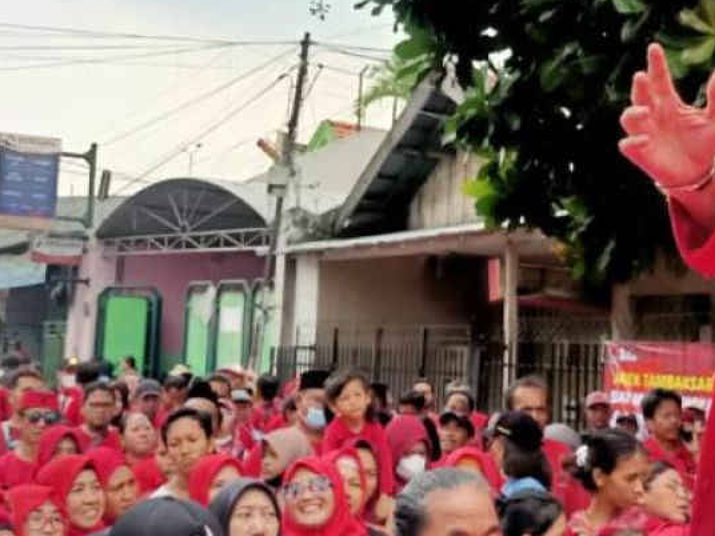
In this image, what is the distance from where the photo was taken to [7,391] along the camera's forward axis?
14.0 meters

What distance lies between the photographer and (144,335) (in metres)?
24.9

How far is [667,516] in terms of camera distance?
5353 mm

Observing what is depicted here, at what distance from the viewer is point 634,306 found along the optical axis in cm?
1408

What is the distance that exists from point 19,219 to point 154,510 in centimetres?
2441

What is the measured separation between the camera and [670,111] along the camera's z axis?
88.4 inches

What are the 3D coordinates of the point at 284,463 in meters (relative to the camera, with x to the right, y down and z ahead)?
(-0.38, 1.04, 7.72)

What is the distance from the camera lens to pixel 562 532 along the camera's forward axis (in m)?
5.07

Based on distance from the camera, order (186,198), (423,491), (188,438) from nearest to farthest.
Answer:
(423,491) → (188,438) → (186,198)

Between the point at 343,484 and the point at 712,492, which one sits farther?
the point at 343,484

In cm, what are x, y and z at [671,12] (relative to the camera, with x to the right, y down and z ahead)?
(116, -94, 518)

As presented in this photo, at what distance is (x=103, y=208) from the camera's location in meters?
26.8

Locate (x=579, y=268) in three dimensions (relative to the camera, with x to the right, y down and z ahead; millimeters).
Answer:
(1137, 4, 7272)

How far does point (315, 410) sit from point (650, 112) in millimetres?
6948

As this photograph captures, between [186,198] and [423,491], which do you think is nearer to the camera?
[423,491]

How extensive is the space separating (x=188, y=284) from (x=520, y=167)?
1869 cm

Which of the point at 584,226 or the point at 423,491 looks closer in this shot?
the point at 423,491

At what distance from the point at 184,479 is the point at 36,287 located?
2579 centimetres

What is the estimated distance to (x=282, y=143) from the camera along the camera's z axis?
20.3 meters

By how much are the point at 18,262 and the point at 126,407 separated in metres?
20.6

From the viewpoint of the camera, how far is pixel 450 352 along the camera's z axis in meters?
16.4

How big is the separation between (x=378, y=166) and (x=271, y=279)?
13.8 ft

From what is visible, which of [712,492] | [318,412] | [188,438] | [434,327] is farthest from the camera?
[434,327]
